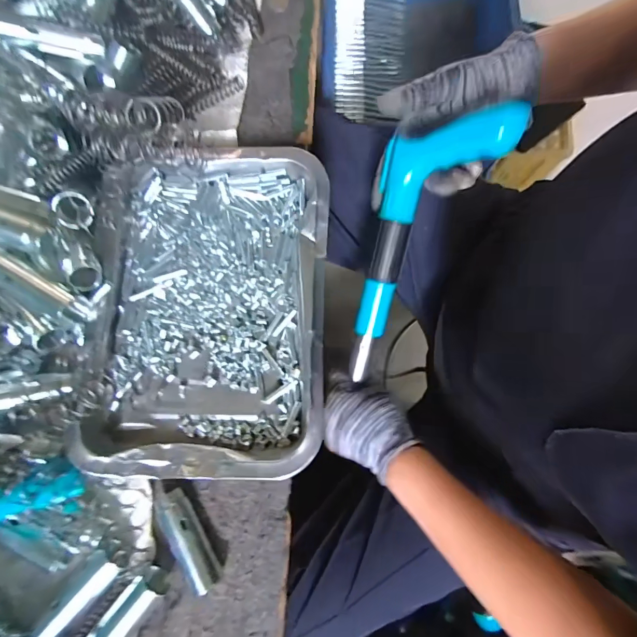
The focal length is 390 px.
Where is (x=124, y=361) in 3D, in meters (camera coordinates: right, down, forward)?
(-0.152, 0.033, 0.303)

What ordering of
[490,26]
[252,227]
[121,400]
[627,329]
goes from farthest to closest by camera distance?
[490,26]
[252,227]
[121,400]
[627,329]

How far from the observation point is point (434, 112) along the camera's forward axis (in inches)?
13.65

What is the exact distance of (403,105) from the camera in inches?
12.74

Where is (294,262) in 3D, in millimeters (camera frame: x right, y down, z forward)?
(-20, -46, 317)

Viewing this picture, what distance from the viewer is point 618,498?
0.654ft

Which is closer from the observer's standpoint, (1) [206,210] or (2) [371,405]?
(1) [206,210]

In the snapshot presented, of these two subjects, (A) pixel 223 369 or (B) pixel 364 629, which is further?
(B) pixel 364 629

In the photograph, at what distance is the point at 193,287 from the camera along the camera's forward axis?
0.32m

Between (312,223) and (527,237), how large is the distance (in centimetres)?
16.4

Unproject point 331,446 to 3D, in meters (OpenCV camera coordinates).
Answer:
(0.014, 0.140, 0.425)

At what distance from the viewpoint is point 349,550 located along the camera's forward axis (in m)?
0.40

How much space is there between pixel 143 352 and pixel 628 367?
0.32 m

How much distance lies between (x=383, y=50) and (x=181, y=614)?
87.7 centimetres

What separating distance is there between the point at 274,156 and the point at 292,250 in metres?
0.08

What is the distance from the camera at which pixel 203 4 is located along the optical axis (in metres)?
0.34

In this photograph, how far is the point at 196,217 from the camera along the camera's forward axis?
329 millimetres

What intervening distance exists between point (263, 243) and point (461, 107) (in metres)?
0.21

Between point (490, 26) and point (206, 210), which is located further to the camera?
point (490, 26)

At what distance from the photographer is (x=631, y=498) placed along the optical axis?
19.3 centimetres

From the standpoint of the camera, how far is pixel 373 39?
2.365 ft

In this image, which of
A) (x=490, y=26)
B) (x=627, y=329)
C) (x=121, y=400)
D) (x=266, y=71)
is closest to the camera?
(x=627, y=329)

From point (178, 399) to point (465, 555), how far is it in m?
0.26
